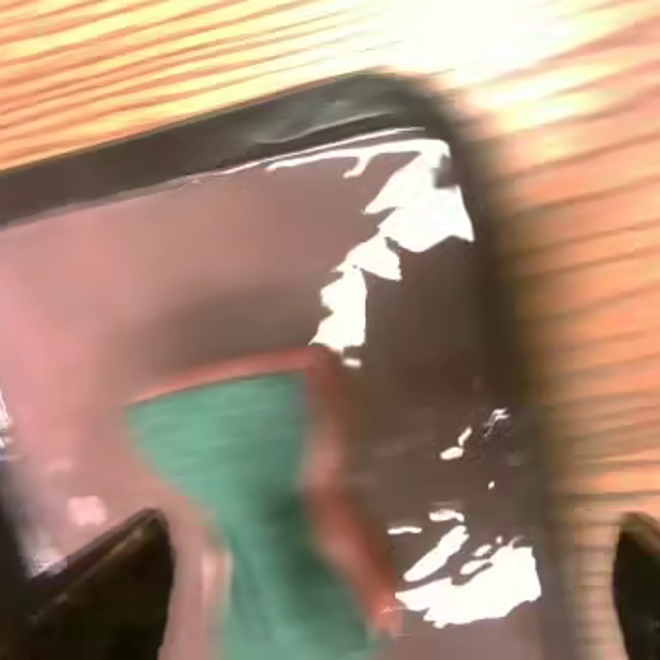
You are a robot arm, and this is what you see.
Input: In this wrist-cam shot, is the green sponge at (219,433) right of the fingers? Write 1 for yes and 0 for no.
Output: 0
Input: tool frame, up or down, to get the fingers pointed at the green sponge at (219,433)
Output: down
